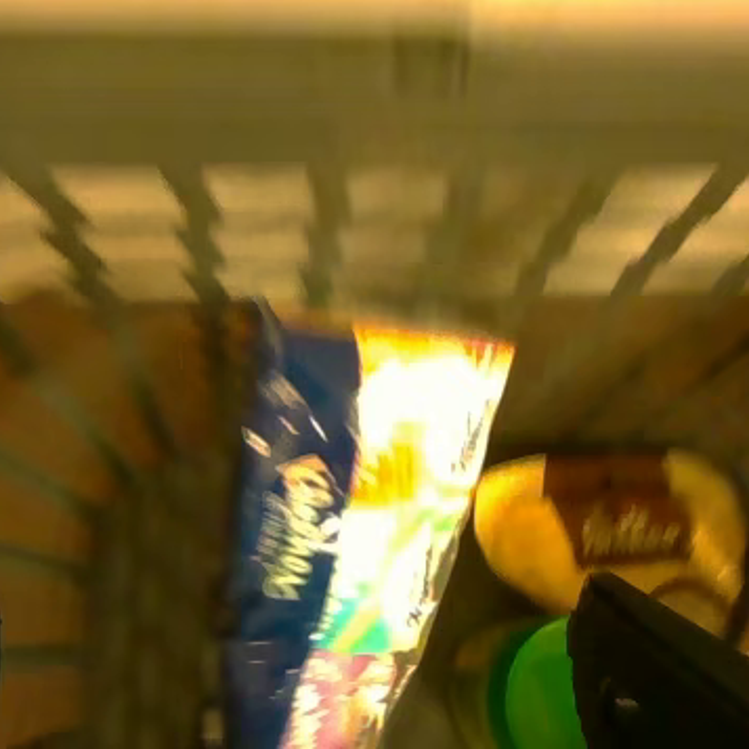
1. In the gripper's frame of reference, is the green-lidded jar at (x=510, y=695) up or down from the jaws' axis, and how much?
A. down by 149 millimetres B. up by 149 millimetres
A
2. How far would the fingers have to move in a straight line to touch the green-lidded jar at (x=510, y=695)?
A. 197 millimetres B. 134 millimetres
A
